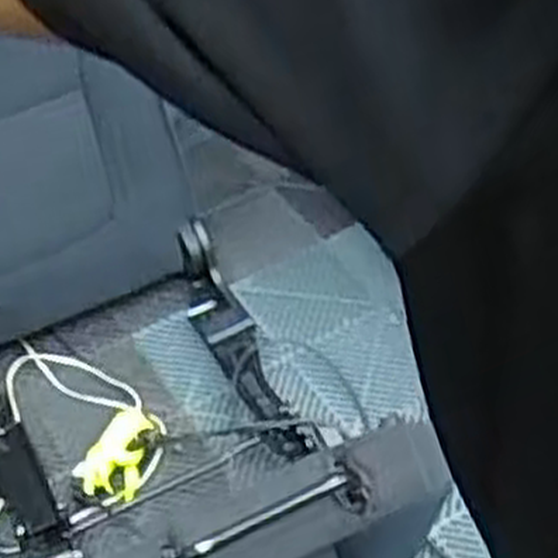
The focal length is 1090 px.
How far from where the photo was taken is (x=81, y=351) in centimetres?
171.5

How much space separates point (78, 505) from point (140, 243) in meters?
0.42

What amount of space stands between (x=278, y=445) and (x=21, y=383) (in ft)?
1.38

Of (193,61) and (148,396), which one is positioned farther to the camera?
(148,396)

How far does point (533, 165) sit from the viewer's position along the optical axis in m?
0.25

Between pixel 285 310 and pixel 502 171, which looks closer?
pixel 502 171

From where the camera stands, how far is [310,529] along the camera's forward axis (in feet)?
3.53

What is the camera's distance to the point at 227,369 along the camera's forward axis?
1671 mm

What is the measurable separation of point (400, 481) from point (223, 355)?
2.091 feet

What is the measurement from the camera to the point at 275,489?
43.63 inches

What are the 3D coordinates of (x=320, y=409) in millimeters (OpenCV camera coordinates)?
(61, 194, 1615)

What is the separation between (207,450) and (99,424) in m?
0.19

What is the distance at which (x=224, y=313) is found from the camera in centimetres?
172.4

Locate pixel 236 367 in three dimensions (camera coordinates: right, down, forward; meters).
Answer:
(-0.066, 0.136, 1.671)

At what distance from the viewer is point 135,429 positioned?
1.60 m

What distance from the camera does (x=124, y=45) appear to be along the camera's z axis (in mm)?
254

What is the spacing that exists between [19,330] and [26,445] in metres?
0.18

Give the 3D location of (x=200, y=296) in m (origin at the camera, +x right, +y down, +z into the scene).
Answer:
(-0.126, 0.029, 1.747)

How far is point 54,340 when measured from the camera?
1717 mm

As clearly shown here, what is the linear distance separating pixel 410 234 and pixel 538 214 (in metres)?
0.03
